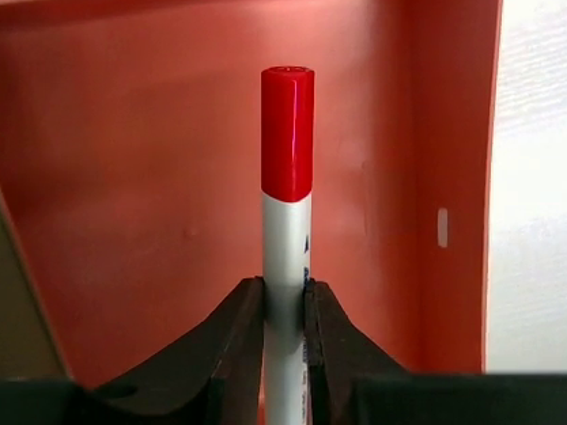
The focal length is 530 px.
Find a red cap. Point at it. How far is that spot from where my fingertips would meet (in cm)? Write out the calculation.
Where the fingertips would meet: pixel (281, 291), depth ≈ 14.9 cm
Red cap: pixel (288, 158), depth ≈ 11.9 cm
Ahead = object depth - fingertip depth = 11.9 - 14.9 = -3.0 cm
Right of the fingertips ≈ 0.3 cm
Down from the fingertips ≈ -3.3 cm
Straight-line distance = sqrt(ahead^2 + right^2 + down^2) = sqrt((-3.0)^2 + 0.3^2 + (-3.3)^2) = 4.5 cm
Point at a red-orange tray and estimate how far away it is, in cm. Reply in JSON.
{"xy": [125, 198], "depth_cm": 20.9}
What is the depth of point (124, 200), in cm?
20.9
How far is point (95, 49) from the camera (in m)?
0.19
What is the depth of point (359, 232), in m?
0.22
